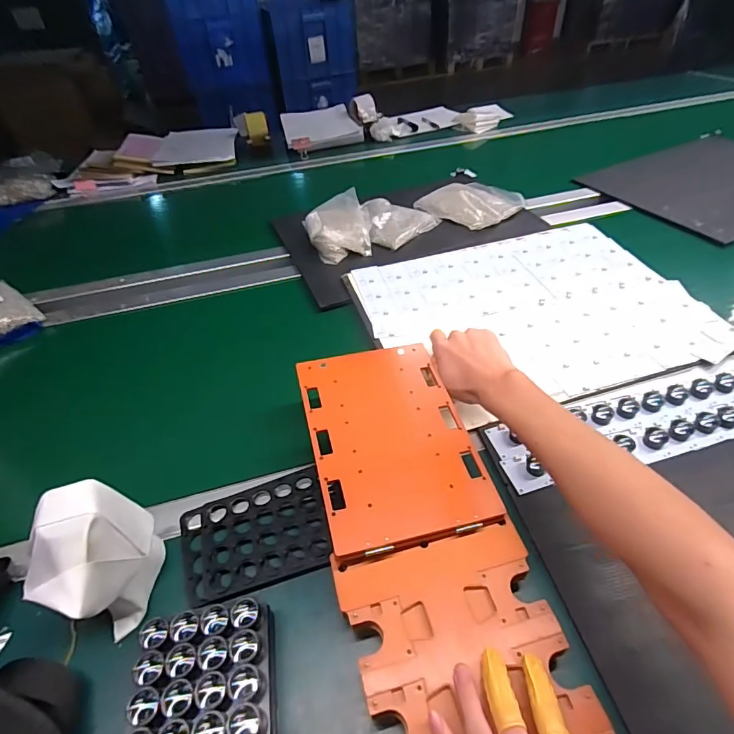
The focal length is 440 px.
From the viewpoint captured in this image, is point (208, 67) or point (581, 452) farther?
point (208, 67)

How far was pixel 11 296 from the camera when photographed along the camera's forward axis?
741 mm

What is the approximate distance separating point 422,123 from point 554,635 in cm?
139.5

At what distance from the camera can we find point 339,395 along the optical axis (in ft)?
1.619

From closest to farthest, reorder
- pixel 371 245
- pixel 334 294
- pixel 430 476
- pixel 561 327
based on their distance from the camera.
pixel 430 476
pixel 561 327
pixel 334 294
pixel 371 245

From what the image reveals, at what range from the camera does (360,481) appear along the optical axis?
0.425 m

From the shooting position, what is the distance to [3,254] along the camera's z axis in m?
1.053

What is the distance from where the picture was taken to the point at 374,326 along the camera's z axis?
2.182 ft

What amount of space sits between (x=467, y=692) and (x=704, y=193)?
966 mm

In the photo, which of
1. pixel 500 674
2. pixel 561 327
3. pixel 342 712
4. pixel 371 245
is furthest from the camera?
pixel 371 245

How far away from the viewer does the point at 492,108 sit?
4.516 ft

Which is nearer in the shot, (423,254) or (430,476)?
(430,476)

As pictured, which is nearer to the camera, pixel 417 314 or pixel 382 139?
pixel 417 314

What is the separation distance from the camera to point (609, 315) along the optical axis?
2.147 ft

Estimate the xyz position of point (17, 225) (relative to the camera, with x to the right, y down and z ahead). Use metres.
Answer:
(-0.840, -0.340, 1.067)

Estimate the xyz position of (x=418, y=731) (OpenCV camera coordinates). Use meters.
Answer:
(0.036, 0.254, 0.310)

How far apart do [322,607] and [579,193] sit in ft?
3.196

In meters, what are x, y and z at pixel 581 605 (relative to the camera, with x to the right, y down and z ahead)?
(0.193, 0.215, 0.400)

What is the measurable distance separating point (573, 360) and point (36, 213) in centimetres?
124.2

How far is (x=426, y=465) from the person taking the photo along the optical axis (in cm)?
43.8

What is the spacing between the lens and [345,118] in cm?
130.8

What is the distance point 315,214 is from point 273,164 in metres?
0.486

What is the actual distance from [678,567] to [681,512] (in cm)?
3.5
